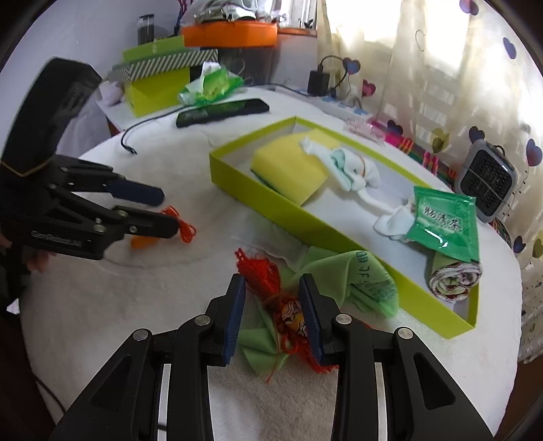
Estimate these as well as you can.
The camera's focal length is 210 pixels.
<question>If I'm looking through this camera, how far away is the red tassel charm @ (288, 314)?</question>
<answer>11.2 cm</answer>
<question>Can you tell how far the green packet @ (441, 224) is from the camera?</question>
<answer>13.5 cm</answer>
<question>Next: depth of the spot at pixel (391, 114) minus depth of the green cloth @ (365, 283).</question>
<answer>27.1 cm</answer>
